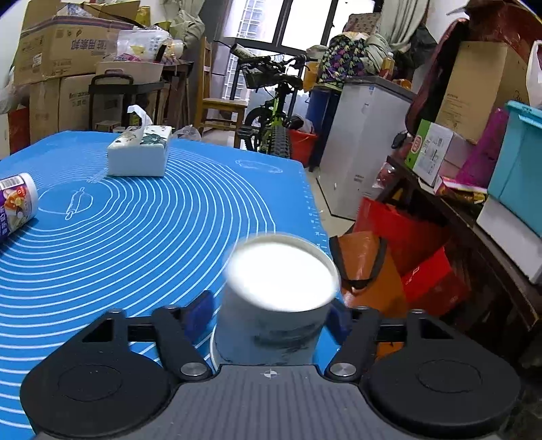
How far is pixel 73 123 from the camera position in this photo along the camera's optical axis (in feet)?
2.091

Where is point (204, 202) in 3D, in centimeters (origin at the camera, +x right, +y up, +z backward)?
(-8.3, 4.4, -30.6)

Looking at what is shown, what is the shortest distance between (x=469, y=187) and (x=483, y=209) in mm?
112

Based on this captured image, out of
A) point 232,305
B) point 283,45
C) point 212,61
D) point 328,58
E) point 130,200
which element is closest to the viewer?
point 232,305

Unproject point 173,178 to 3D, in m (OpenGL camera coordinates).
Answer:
(-0.146, 0.089, -0.350)

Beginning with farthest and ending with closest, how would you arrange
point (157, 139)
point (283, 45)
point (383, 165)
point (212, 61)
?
1. point (283, 45)
2. point (212, 61)
3. point (383, 165)
4. point (157, 139)

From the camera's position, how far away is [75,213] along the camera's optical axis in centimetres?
22.8

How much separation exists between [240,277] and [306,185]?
1.192 feet

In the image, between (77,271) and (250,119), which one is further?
(250,119)

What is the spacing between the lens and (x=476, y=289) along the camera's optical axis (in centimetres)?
49.2

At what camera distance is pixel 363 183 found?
1280 mm

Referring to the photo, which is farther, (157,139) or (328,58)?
(328,58)

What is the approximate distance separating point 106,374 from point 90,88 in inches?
37.30

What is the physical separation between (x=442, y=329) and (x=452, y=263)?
2.166ft

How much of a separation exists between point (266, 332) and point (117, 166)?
0.335 m

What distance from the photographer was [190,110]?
1.690 metres

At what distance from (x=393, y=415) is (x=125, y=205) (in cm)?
30.8

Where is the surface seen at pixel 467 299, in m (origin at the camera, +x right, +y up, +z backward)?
(0.521, -0.162, -0.508)

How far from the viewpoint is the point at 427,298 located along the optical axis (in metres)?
0.592

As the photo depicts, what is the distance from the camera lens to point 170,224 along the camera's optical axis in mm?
253

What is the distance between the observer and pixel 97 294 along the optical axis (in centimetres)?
15.7

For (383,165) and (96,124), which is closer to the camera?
(96,124)

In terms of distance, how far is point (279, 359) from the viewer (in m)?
0.102
